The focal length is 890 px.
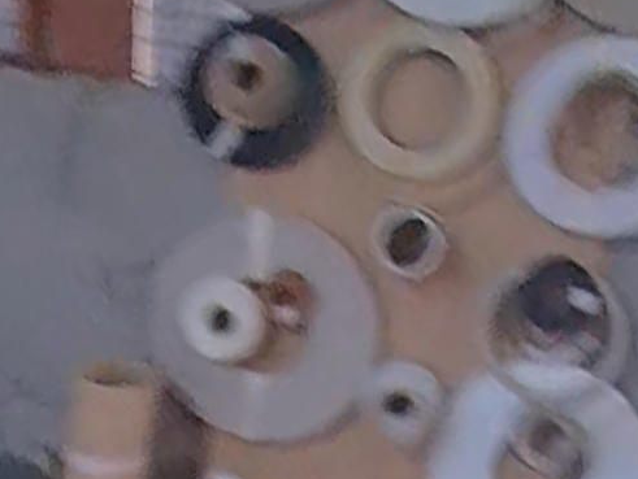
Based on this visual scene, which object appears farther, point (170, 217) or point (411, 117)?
point (170, 217)

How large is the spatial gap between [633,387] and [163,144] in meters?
0.923

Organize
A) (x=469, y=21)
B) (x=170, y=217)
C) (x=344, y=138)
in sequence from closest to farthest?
(x=469, y=21)
(x=344, y=138)
(x=170, y=217)

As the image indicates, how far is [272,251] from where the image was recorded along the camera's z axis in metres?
1.653

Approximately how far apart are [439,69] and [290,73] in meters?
0.243

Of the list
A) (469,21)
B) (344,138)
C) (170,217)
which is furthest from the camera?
(170,217)

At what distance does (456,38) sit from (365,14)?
146 millimetres

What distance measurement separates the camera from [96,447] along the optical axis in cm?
153.6

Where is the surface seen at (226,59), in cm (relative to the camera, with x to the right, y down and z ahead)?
(-14.9, -29.2, 146.6)

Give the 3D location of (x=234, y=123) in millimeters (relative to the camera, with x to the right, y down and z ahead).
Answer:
(-143, -197, 1536)

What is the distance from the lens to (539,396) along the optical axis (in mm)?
1444

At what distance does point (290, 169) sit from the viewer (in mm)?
1566

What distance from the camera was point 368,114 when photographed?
1471mm

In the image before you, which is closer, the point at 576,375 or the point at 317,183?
the point at 576,375

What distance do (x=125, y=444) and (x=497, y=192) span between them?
2.490 ft

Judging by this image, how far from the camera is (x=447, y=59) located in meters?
1.405

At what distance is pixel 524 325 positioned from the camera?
143.5 centimetres

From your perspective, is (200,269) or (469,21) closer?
(469,21)

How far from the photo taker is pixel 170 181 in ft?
5.447

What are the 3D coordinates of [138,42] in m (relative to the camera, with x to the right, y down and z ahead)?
(-0.347, -0.379, 1.746)

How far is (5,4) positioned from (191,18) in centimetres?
33.7

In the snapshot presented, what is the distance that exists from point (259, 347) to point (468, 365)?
36.4 centimetres

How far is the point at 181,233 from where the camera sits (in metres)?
1.669
